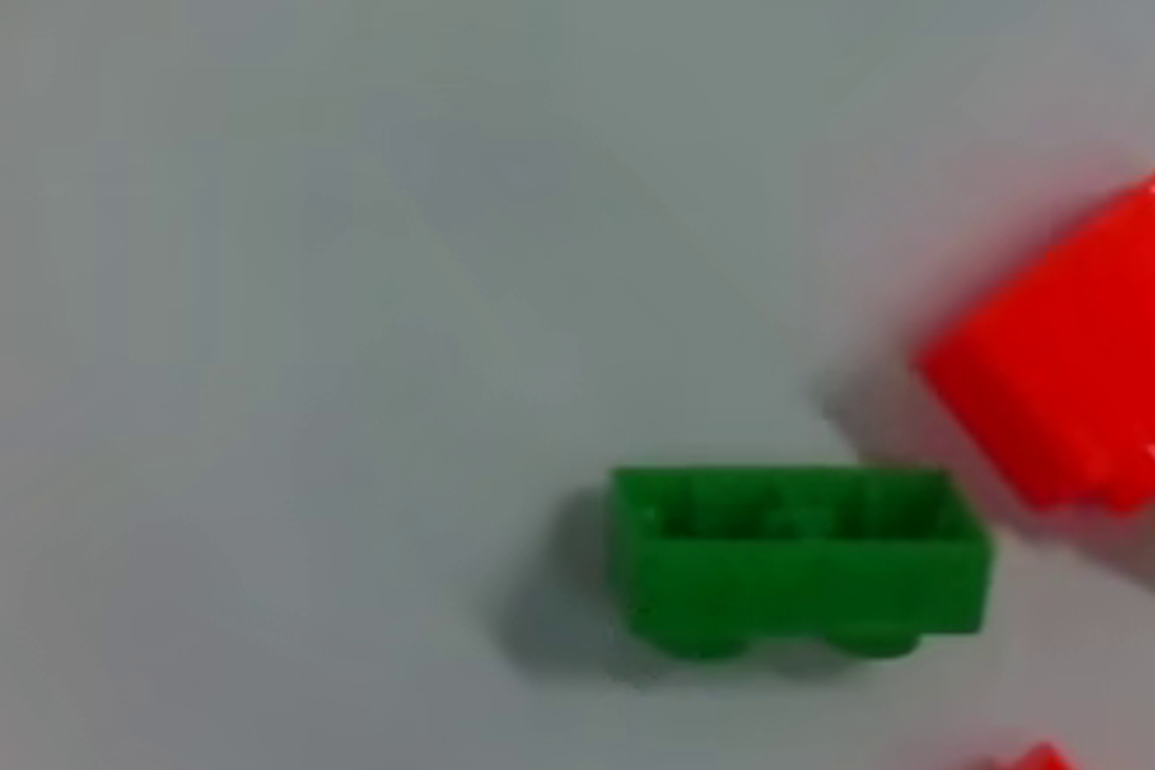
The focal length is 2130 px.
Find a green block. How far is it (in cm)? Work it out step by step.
Pixel: (796, 558)
Endpoints: (607, 563), (992, 563)
Span in the image = 992 - 607 = 385 px
Physical span ~ 3.3 cm
Distance from the camera = focal length * physical span / span in the image = 2130 * 3.3 / 385 = 18.3 cm
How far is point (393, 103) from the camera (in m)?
0.201
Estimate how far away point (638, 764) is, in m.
0.190
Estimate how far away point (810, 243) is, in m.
0.203
